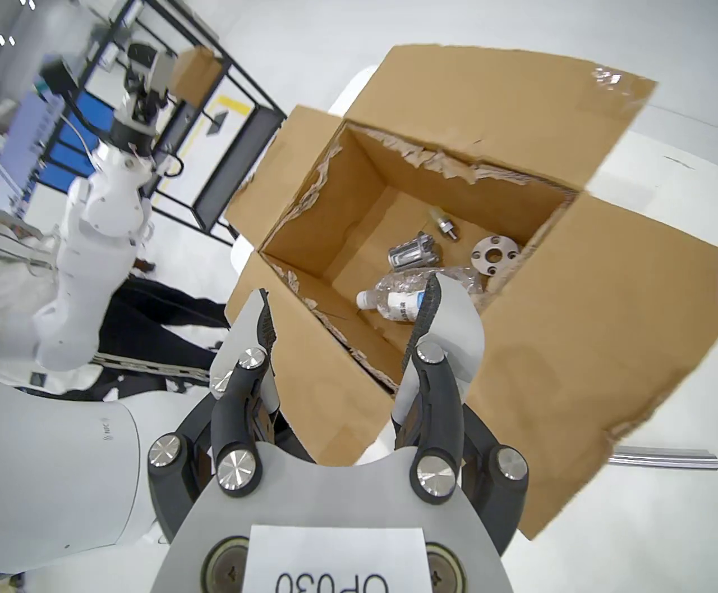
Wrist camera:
Q: What depth does the camera see the spot at (262,184) at?
1) 270mm
2) 724mm
3) 165mm
4) 442mm
A: 4) 442mm
Q: What depth does the camera see the spot at (470,155) at?
1) 417mm
2) 258mm
3) 676mm
A: 2) 258mm
Q: What depth does the camera see the spot at (516,332) at?
1) 215mm
2) 100mm
A: 1) 215mm
Q: What depth does the camera see the spot at (293,325) at?
1) 176mm
2) 648mm
3) 337mm
4) 1246mm
A: 3) 337mm
Q: What depth does the camera see the spot at (288,306) at?
1) 243mm
2) 350mm
3) 503mm
A: 2) 350mm
